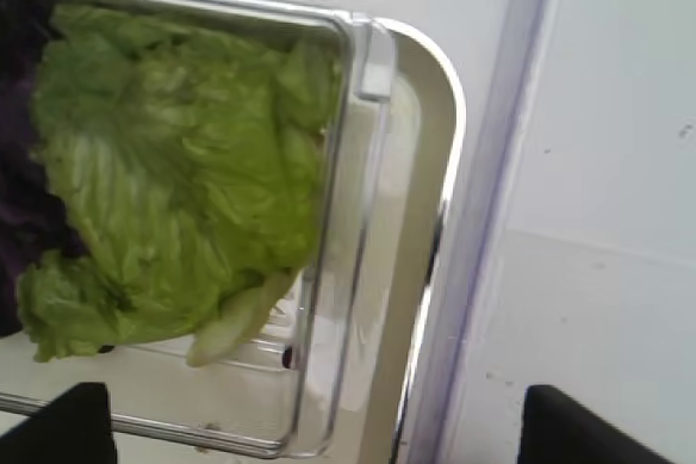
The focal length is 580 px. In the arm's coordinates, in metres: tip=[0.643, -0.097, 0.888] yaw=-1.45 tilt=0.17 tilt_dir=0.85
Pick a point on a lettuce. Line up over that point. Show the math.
Lettuce: at (171, 202)
Where the gripper would land: (347, 284)
Gap right in the image ≈ -0.058 m
Gap up in the image ≈ 0.034 m
Image right, in the arm's axes = (cos(yaw), sin(yaw)) = (cos(-1.45), sin(-1.45)) = (0.121, -0.993)
Image up, in the arm's axes = (-sin(yaw), cos(yaw)) = (0.993, 0.121)
Move = gap right × image right + gap up × image up = -0.058 × (0.121, -0.993) + 0.034 × (0.993, 0.121) = (0.027, 0.062) m
Goal = tip + move = (0.643, -0.097) + (0.027, 0.062) = (0.670, -0.035) m
Length of the move = √(0.027² + 0.062²) = 0.068 m
Lined up to begin with (within 0.02 m)? 0.068 ≥ 0.02, so no
